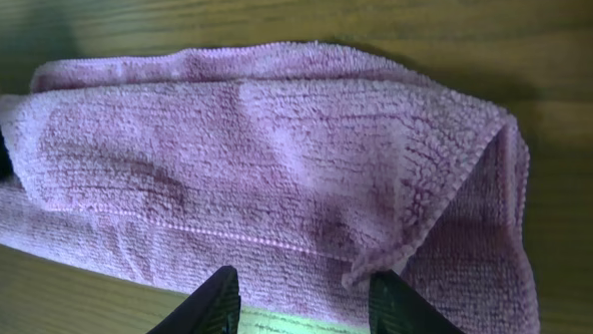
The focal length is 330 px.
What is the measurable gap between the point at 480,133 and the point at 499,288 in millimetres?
49

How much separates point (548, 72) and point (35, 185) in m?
0.24

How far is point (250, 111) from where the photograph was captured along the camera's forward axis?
131 millimetres

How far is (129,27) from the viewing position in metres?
0.21

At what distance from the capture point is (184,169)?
0.459 ft

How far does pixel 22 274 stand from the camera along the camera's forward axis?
214 mm

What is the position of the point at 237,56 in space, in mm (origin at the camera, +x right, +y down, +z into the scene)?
(-28, -54, 159)

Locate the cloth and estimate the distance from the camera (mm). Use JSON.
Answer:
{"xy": [262, 162], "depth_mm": 129}

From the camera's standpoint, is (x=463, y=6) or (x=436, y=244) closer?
(x=436, y=244)

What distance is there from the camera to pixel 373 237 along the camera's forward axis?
107mm

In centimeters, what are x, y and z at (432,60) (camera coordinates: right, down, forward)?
(5.6, -4.4, 13.4)

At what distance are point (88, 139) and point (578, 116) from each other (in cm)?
20.3

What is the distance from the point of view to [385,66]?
12.8 cm

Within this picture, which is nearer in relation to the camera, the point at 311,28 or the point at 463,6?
the point at 463,6

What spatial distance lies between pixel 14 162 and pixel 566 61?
0.26 metres

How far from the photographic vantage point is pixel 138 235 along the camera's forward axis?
0.15 m

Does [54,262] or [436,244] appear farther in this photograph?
[54,262]

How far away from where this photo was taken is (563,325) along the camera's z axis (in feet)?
0.35
